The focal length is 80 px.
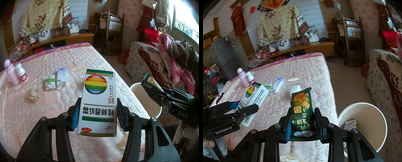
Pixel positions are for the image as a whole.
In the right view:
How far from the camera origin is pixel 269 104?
1.086ft

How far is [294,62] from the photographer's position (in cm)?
65.7

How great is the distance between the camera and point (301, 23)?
121.2 cm

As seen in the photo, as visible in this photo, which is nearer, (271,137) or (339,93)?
(271,137)

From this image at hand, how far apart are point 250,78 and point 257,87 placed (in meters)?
0.440

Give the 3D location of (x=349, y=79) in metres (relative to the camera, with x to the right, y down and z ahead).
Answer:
(0.652, -0.039, 0.996)

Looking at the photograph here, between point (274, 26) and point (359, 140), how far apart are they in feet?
5.936

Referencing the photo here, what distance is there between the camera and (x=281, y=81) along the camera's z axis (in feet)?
1.408

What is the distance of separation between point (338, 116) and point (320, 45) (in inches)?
50.84

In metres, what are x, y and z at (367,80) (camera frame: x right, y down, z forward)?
(0.758, -0.031, 0.725)

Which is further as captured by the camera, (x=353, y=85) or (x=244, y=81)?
(x=353, y=85)

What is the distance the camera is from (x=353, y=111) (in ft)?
1.079

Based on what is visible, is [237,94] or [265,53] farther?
[265,53]

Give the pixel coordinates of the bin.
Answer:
[380,134]

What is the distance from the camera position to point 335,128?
65mm

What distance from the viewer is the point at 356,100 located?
70.2cm

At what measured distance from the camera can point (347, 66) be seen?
1.268m

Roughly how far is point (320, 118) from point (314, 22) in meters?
1.748
